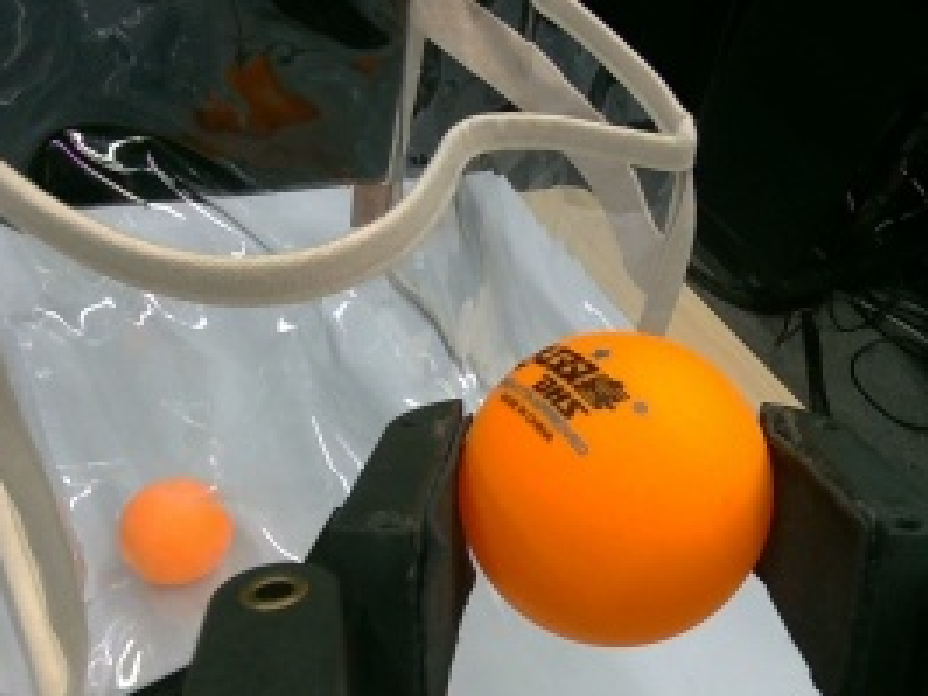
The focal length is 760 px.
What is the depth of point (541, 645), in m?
0.326
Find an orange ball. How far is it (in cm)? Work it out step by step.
Pixel: (176, 529)
Endpoints: (176, 480), (176, 582)
Size in the image = 582 - 480 = 102 px
True size: about 3.8 cm
Depth = focal length * true size / size in the image = 760 * 3.8 / 102 = 28.3 cm
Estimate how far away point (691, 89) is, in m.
1.407
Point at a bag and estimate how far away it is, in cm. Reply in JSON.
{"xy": [201, 278], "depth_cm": 12.7}
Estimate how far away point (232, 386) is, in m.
0.368
